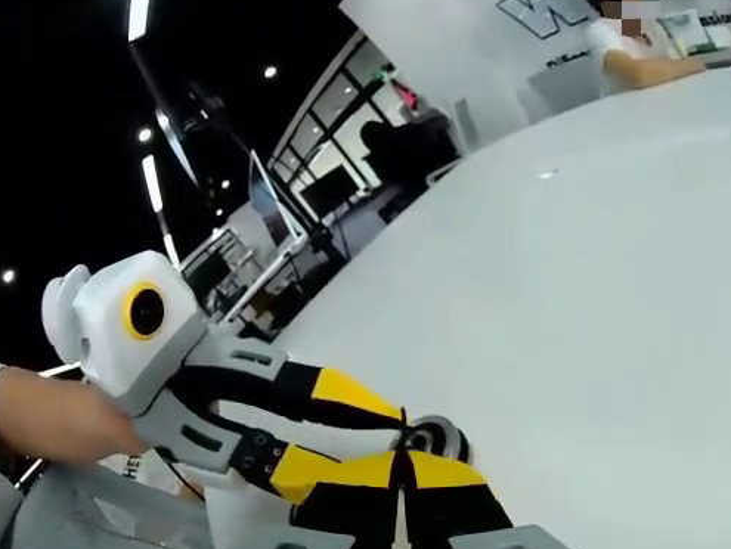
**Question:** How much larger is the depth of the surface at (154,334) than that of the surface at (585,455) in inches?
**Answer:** Approximately 1.3in.

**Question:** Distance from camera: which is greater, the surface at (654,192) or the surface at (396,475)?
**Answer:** The surface at (654,192).

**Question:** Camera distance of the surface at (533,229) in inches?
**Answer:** Approximately 10.9in.

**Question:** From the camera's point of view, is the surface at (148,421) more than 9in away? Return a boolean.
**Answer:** False

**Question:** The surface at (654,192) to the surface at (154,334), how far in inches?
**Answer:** Approximately 14.4in.

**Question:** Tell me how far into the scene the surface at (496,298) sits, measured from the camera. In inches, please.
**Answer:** Approximately 8.9in.

